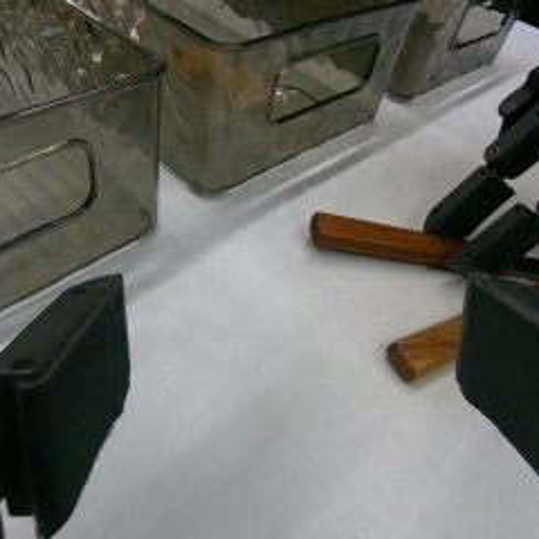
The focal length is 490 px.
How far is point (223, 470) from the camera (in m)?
0.155
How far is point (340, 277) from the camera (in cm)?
22.0
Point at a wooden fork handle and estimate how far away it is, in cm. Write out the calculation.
Position in the image: (340, 232)
Edge pixels: (312, 228), (453, 252)
Span in pixels = sqrt((453 - 312)**2 + (252 - 228)**2) = 143 px
Physical span ~ 7.0 cm
Distance from the camera = focal length * physical span / span in pixels = 490 * 7.0 / 143 = 24.0 cm
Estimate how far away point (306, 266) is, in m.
0.222
